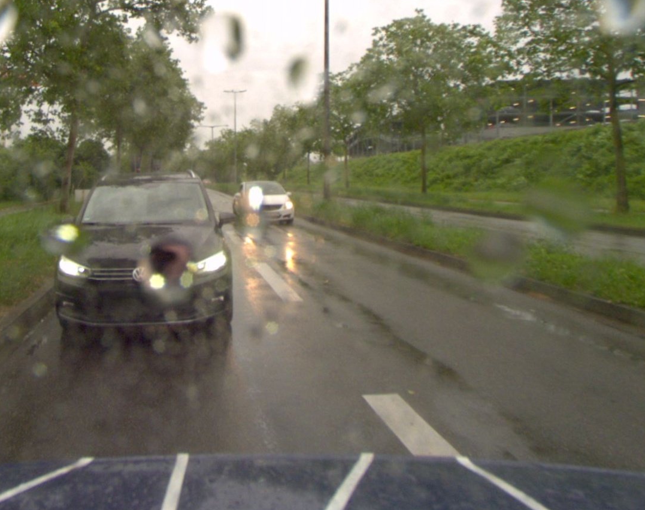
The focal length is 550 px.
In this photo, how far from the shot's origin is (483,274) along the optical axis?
8911 mm

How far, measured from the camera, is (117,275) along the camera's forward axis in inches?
188

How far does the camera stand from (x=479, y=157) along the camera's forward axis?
5991 centimetres

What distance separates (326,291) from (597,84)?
19.7 metres

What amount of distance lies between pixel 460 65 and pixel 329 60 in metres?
16.8

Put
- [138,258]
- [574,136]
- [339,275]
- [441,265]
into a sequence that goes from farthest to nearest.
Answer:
[574,136] > [441,265] > [339,275] > [138,258]

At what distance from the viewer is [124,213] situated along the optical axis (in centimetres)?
680

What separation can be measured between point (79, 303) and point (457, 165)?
60.2 meters

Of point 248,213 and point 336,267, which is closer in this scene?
point 336,267

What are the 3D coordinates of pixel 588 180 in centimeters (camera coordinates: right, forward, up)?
(1641, 4068, 515)

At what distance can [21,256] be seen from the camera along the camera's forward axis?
9.41 m

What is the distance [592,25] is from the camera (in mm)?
18451

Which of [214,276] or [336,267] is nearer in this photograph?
[214,276]

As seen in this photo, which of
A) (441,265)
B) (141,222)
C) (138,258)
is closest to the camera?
(138,258)

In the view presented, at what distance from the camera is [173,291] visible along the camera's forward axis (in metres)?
4.93

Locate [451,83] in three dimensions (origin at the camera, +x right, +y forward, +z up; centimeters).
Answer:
(666, 3158, 943)

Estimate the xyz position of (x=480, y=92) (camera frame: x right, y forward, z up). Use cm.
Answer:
(859, 3380, 947)

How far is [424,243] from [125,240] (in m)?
6.80

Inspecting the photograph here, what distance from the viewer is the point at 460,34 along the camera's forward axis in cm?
3388

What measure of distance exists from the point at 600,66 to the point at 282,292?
56.2ft

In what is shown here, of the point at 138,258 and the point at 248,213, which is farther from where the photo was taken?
the point at 248,213

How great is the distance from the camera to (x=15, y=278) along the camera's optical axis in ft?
23.5

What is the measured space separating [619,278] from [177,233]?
5.70 meters
